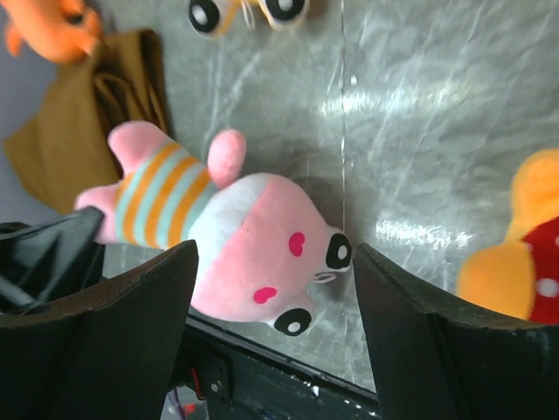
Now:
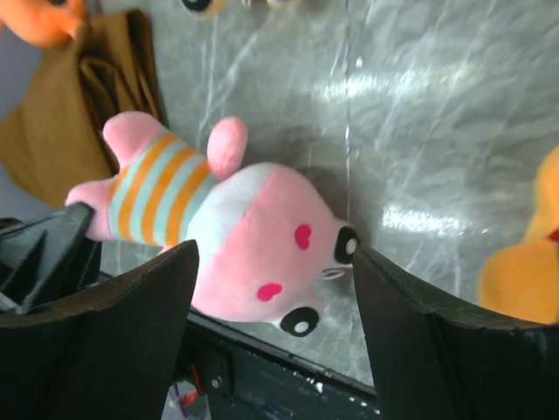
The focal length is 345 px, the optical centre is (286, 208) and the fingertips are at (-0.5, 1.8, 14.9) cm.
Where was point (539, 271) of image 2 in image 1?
[511, 270]
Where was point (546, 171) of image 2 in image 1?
[520, 177]
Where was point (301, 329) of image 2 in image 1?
[294, 329]
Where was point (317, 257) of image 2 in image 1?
[310, 263]
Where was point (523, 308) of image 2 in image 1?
[498, 304]
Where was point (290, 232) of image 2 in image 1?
[285, 240]
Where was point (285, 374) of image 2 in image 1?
[282, 377]
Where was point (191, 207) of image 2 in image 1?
[192, 214]
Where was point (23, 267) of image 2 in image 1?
[38, 266]
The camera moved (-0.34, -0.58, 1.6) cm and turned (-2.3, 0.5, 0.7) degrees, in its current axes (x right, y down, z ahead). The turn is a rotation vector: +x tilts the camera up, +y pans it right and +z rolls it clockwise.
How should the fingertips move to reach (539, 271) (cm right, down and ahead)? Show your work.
Match in image 1: (511, 270)
Lens distortion: small
With the camera's turn undone = (511, 270) rotated by (2.3, -0.5, -0.7) degrees = (506, 253)
Shift in x = 506 - 539 = -33 px
Pixels from centre = 506 - 286 = 220 px
Depth = (focal length × move right - pixels from centre × move ahead) / shift = (345 × (-0.34) - 220 × 1.6) / (-33) = (-117.3 - 352) / (-33) = -469.3 / (-33) = 14.2 cm
Right of the camera ≈ 10.6 cm
Down from the camera ≈ 2.6 cm
Offset = (right, down, depth) - fingertips = (10.6, 2.6, 14.2) - (-0.5, 1.8, 14.9) = (11.1, 0.8, -0.7) cm
Between the fingers? no
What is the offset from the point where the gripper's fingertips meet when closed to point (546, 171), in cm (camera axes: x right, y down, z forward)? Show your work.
Match in image 1: (520, 177)
Lens distortion: small
With the camera's turn undone = (520, 177) rotated by (2.3, -0.5, -0.7) degrees = (516, 160)
Shift in x = 516 - 546 = -30 px
Pixels from centre = 516 - 286 = 230 px
Depth = (focal length × move right - pixels from centre × move ahead) / shift = (345 × (-0.34) - 230 × 1.6) / (-30) = (-117.3 - 368) / (-30) = -485.3 / (-30) = 16.2 cm
Right of the camera ≈ 12.4 cm
Down from the camera ≈ -1.8 cm
Offset = (right, down, depth) - fingertips = (12.4, -1.8, 16.2) - (-0.5, 1.8, 14.9) = (12.9, -3.6, 1.3) cm
Between the fingers? no
